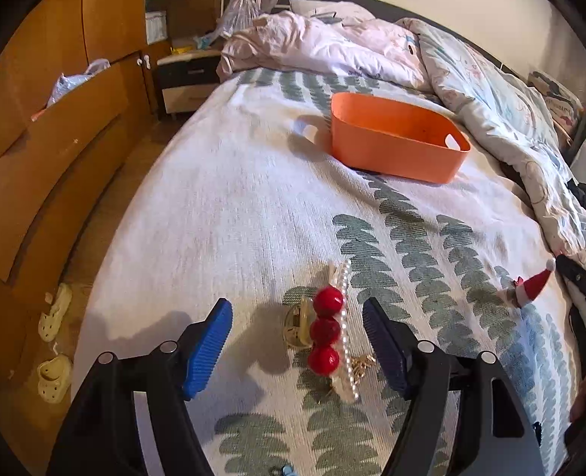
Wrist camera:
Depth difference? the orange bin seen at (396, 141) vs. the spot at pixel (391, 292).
1.7 inches
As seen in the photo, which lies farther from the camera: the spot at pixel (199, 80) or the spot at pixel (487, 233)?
the spot at pixel (199, 80)
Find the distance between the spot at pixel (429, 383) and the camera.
2.1 inches
